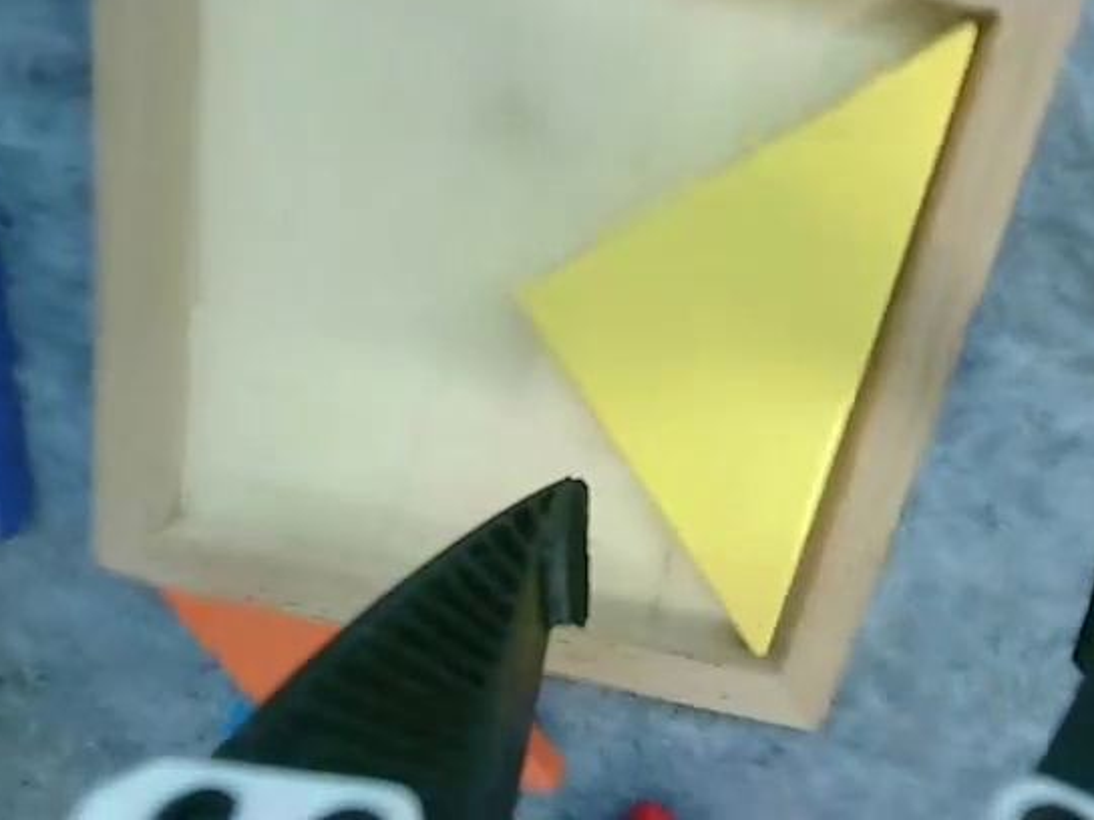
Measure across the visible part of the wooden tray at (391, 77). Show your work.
True span ≈ 12.5 cm
Edges: (97, 139), (962, 335)
Span in pixels = √((962 − 97)² + (335 − 139)²) = 887 px
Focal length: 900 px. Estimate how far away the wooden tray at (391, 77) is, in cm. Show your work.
Depth = focal length × true span / span in pixels = 900 × 12.5 / 887 = 12.7 cm
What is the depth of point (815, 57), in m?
0.12
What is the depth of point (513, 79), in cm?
12.5
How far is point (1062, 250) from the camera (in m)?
0.13
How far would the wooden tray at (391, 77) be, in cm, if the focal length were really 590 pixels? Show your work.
Depth = focal length × true span / span in pixels = 590 × 12.5 / 887 = 8.3 cm
